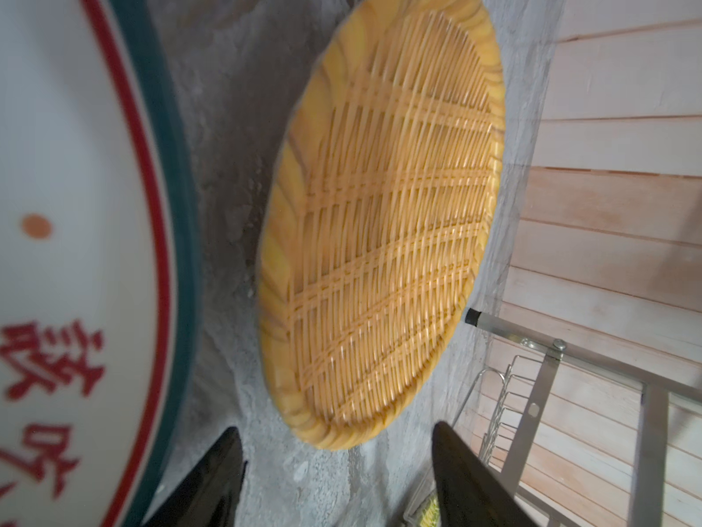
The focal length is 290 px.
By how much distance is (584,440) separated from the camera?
1.701 ft

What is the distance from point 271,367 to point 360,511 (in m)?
0.219

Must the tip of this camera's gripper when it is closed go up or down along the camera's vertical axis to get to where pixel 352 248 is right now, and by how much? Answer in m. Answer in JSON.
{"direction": "up", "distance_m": 0.059}

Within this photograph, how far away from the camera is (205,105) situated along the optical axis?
70 mm

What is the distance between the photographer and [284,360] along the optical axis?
0.081 metres

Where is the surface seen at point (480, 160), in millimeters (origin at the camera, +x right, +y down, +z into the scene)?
(72, -54, 172)

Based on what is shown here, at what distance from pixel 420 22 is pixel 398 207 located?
6.0 centimetres

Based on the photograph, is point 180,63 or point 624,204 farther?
point 624,204

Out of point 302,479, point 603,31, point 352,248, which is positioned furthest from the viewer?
point 603,31

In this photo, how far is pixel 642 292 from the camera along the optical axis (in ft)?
1.238

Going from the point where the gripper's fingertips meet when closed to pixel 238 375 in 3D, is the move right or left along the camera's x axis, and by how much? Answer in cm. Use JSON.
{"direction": "left", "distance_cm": 3.3}

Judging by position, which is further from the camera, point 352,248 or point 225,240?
point 352,248

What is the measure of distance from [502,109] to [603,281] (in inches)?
13.90

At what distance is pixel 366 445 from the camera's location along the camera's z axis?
203 millimetres

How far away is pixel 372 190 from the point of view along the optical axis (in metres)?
0.112

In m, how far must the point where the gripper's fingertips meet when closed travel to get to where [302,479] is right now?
0.079

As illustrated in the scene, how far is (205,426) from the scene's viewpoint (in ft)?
0.305

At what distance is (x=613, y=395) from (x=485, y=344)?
0.657 ft

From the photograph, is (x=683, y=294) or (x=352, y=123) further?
(x=683, y=294)

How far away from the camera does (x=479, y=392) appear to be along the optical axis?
0.539 meters

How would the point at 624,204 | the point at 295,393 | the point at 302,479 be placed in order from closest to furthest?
1. the point at 295,393
2. the point at 302,479
3. the point at 624,204

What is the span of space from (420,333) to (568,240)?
0.332 meters

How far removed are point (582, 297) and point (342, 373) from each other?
43.4 cm

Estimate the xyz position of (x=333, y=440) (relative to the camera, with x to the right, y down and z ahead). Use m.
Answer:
(-0.007, 0.066, 0.115)

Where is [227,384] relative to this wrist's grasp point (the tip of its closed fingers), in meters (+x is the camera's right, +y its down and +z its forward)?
(-0.036, -0.015, 0.004)

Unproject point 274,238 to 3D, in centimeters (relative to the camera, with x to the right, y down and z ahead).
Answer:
(-1.9, -0.5, 7.0)

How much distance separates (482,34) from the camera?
0.404 ft
